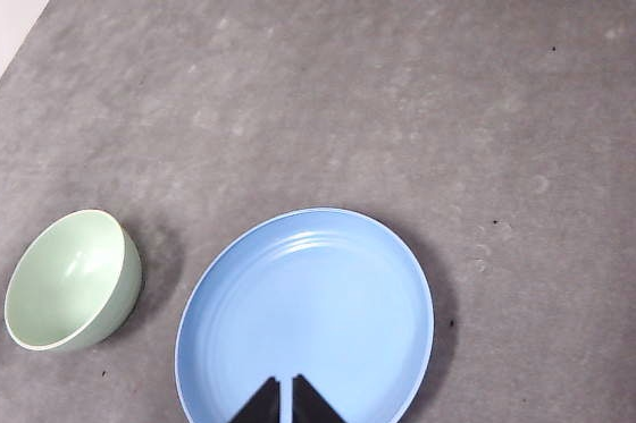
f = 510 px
Q1. How far away along the pointing direction is the blue plate seen at (316, 295) from the gripper fingertips?
A. 91mm
B. 257mm
C. 153mm
A1. B. 257mm

Q2. does the gripper need to shift left to line up with the blue plate seen at (316, 295)
A. No
B. Yes
A2. A. No

